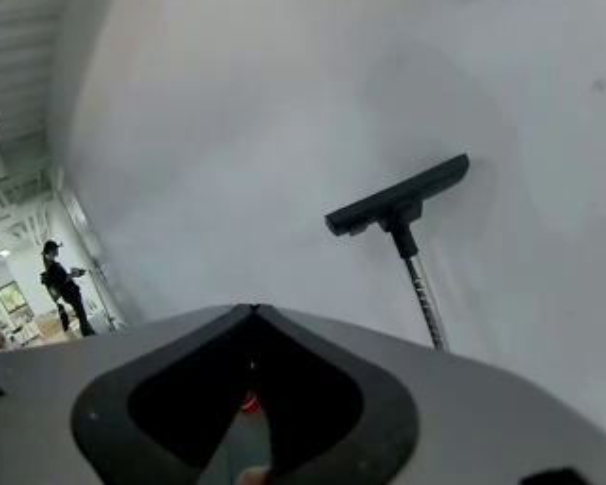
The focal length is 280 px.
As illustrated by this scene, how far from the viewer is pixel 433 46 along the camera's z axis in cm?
40.1

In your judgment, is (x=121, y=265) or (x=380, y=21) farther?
(x=121, y=265)

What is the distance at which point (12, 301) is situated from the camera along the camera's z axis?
3.74 meters

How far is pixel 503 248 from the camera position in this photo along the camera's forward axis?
534 millimetres

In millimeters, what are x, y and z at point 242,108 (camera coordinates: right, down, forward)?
(-156, -350, 681)

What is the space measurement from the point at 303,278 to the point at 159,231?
851 millimetres

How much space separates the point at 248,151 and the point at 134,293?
210.5 cm

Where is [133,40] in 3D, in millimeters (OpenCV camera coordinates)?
(-627, -728, 761)

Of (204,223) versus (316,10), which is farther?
(204,223)

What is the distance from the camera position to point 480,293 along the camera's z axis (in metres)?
0.61

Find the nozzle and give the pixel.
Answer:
[399,195]

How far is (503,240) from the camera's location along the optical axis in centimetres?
52.6

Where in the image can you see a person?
(57, 282)

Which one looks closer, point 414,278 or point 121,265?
point 414,278

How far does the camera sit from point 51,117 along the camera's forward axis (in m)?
1.80

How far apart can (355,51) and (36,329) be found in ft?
19.96

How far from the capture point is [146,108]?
91.5cm

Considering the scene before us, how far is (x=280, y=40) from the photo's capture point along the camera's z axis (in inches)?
20.64

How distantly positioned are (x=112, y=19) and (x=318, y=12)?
3.196 feet
